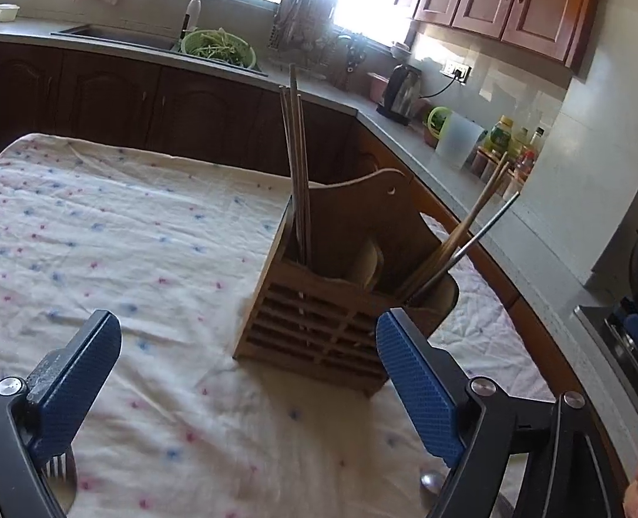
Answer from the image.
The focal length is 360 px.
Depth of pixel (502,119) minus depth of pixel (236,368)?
Pixel (502,119) is farther by 88.1 centimetres.
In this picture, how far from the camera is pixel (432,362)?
Looks like 9.3 centimetres.
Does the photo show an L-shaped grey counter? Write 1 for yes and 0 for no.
1
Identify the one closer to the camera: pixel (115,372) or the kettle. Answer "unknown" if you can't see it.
Pixel (115,372) is in front.
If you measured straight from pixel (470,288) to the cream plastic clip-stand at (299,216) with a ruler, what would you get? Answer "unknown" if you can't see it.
unknown
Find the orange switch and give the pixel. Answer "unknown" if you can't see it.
unknown
